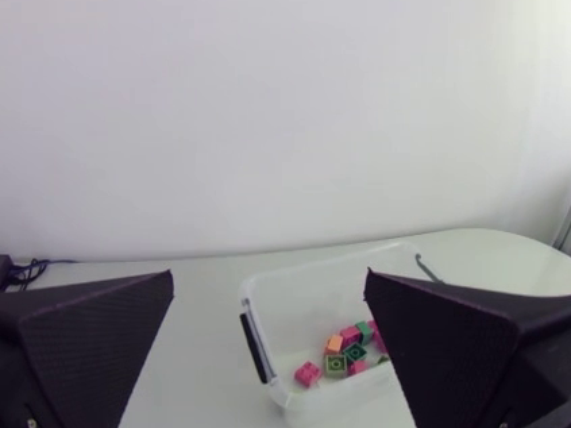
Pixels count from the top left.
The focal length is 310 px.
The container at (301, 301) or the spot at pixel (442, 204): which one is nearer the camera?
The container at (301, 301) is closest.
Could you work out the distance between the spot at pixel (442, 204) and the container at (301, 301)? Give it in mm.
They're about 559mm apart.
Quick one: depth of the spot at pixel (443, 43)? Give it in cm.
Its depth is about 54.1cm.
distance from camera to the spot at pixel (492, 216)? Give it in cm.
Around 86.2cm.
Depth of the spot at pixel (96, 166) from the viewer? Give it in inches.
Its depth is about 21.5in.
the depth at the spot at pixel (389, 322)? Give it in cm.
8.9cm from the camera.
